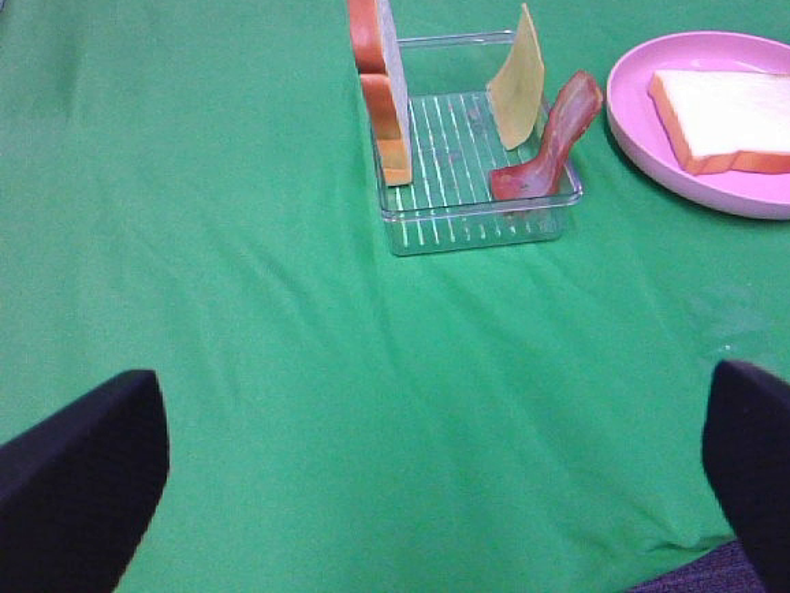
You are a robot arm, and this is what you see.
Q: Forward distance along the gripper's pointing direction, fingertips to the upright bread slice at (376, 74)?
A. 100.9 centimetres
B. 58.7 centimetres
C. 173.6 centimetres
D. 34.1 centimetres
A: D.
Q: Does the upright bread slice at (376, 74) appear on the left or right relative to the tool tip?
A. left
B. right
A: A.
